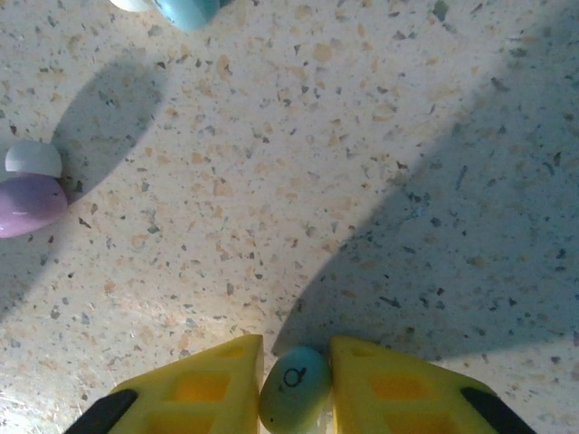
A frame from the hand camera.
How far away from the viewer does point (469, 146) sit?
approximately 3.2 inches
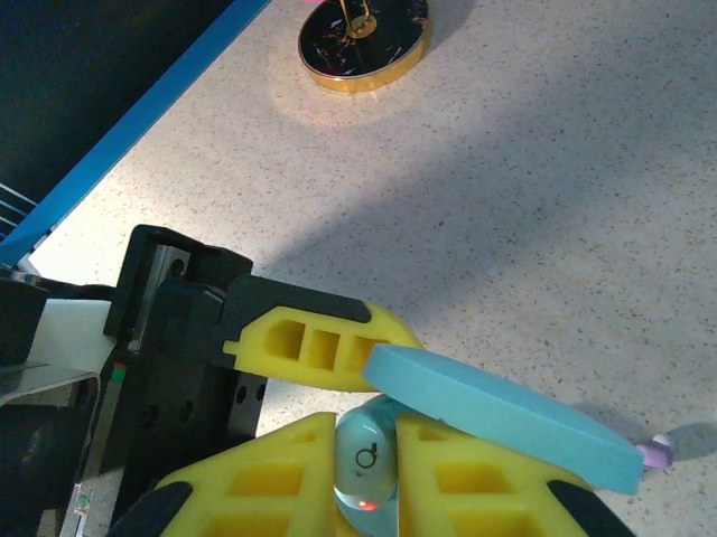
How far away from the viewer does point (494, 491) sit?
approximately 2.8 inches
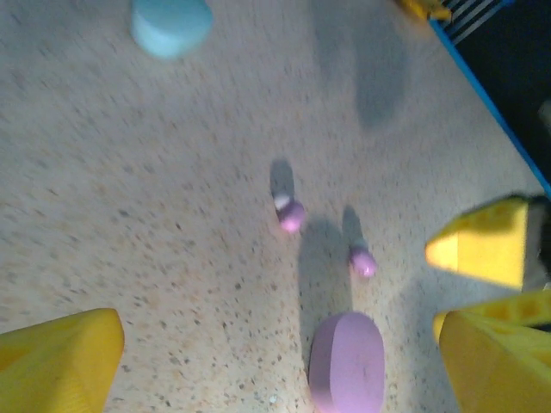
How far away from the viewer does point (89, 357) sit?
approximately 3.2 inches
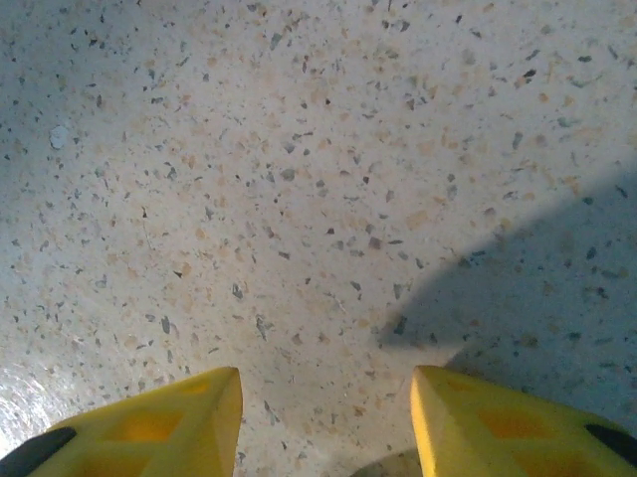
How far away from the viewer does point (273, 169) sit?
approximately 4.1 inches
